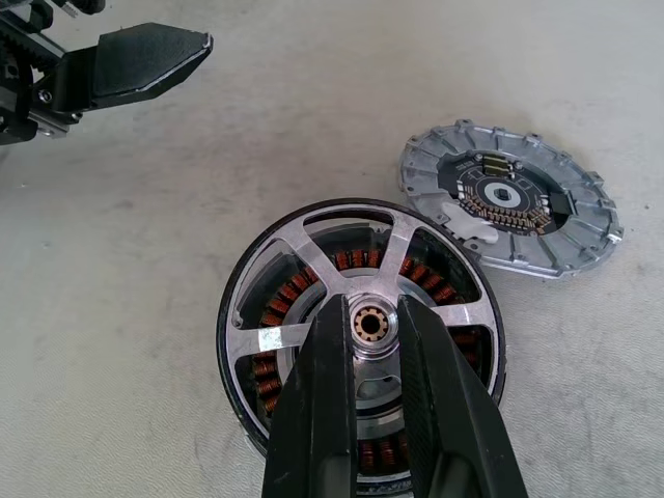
> What's the camera's distance to the lid at [509, 197] (centimetres)?
16.4
> farther from camera: the surface at [185, 327] or the surface at [458, 334]?
surface at [185, 327]
> What is the depth value of the surface at [203, 267] (centimetres)?
18.7
